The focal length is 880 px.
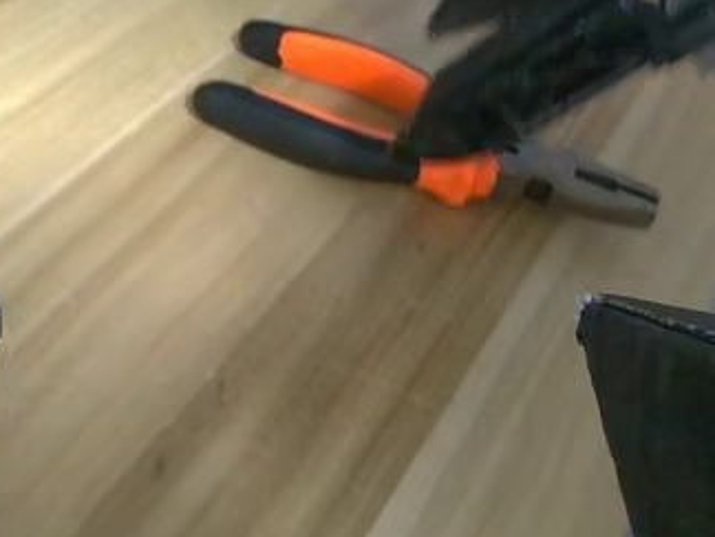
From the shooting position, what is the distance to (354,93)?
0.322 m

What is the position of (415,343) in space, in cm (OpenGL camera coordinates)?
(1.6, -2.2, -26.3)

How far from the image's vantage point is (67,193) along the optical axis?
27.0 centimetres

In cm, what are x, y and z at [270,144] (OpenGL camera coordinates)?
(-3.0, 4.2, -29.3)

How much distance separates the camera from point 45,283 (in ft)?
0.809

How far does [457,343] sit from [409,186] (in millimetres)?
63

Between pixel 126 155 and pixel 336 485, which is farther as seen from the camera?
pixel 126 155

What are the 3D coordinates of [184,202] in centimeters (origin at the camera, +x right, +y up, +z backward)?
(-5.6, 2.1, -27.8)

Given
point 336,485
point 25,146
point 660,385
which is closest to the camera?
point 660,385

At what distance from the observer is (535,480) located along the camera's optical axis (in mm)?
244

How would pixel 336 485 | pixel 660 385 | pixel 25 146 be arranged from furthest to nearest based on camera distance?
1. pixel 25 146
2. pixel 336 485
3. pixel 660 385

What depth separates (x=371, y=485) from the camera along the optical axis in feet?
0.760

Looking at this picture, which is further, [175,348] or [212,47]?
[212,47]

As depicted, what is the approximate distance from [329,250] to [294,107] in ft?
0.178

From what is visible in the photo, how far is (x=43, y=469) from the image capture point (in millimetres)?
215

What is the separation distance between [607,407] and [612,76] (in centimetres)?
14.0

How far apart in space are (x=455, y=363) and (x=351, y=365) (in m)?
0.031

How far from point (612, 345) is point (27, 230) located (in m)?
0.201

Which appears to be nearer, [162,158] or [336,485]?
[336,485]

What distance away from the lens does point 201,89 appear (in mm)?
297

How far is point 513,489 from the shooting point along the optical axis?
0.240 metres

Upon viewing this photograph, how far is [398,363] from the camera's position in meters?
0.257
